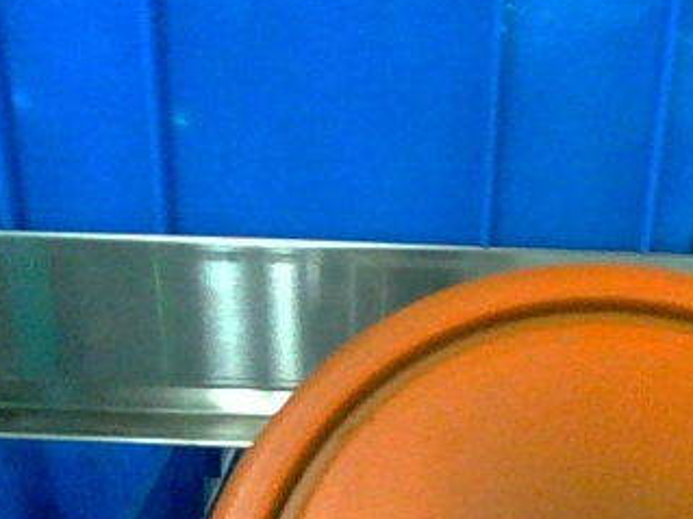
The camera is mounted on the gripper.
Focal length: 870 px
Tell me if the large blue crate at [326, 33] is nearer to the camera than 50cm. Yes.
Depth estimate for pixel [235, 172], please. 37.9cm.
How far would I have to move to get from pixel [235, 172] to the large blue crate at [326, 33] in a straight line? 6.9cm.
